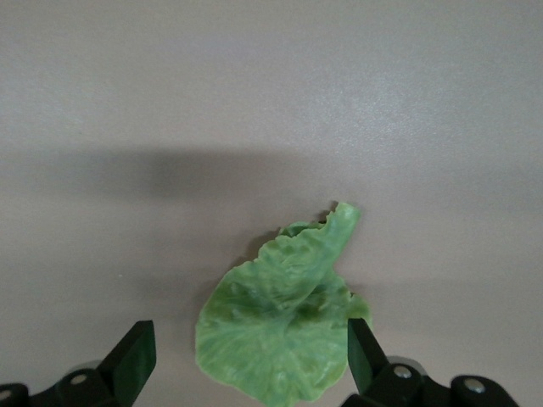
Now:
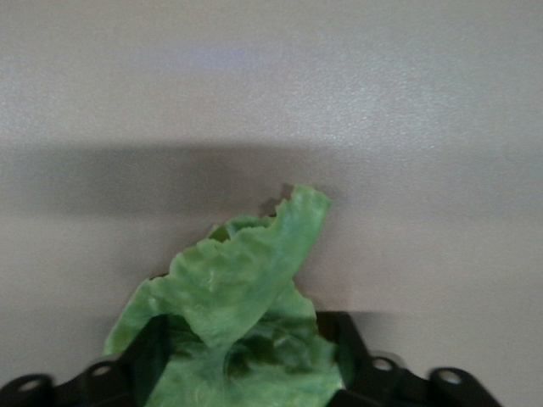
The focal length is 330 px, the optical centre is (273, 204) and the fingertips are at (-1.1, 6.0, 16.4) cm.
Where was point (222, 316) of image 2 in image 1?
[289, 287]
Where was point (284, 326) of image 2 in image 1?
[327, 297]
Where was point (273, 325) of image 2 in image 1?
[318, 295]
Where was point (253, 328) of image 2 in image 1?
[307, 299]
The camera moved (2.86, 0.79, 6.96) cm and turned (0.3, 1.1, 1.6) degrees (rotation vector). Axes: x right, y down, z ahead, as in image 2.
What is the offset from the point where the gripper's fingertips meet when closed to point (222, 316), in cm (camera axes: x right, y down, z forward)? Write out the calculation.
Same point in image 1: (289, 287)
Lens distortion: small
Corrected for the turn = (289, 287) rotated by (-0.3, -1.1, -1.6) degrees = (285, 288)
Parallax in x = 285 - 222 = 63 px
Pixels from centre = 285 - 273 = 12 px
Depth = (focal length · move right - pixels from centre · move ahead) / parallax = (330 · 2.86 - 12 · 6.96) / 63 = (943.8 - 83.52) / 63 = 860.28 / 63 = 13.7 cm
Right of the camera = (x - centre x) · depth / focal length = (222 - 273) · 13.7 / 330 = -2.1 cm
Down from the camera = (y - centre y) · depth / focal length = (316 - 204) · 13.7 / 330 = 4.6 cm
From the fingertips = (right, down, depth) - fingertips = (-2.1, 4.6, 13.7) - (-1.1, 6.0, 16.4) = (-1.0, -1.4, -2.7) cm
If I closed now, would that point be between the fingertips? maybe
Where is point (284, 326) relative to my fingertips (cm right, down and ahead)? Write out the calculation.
Same point in image 1: (327, 297)
Lens distortion: small
Corrected for the turn = (327, 297) rotated by (-0.3, -1.1, -1.6) degrees = (323, 297)
Parallax in x = 323 - 284 = 39 px
Pixels from centre = 323 - 273 = 50 px
Depth = (focal length · move right - pixels from centre · move ahead) / parallax = (330 · 2.86 - 50 · 6.96) / 39 = (943.8 - 348) / 39 = 595.8 / 39 = 15.3 cm
Right of the camera = (x - centre x) · depth / focal length = (284 - 273) · 15.3 / 330 = 0.5 cm
Down from the camera = (y - centre y) · depth / focal length = (326 - 204) · 15.3 / 330 = 5.7 cm
From the fingertips = (right, down, depth) - fingertips = (0.5, 5.7, 15.3) - (-1.1, 6.0, 16.4) = (1.6, -0.3, -1.1) cm
If I closed now, would that point be between the fingertips? yes
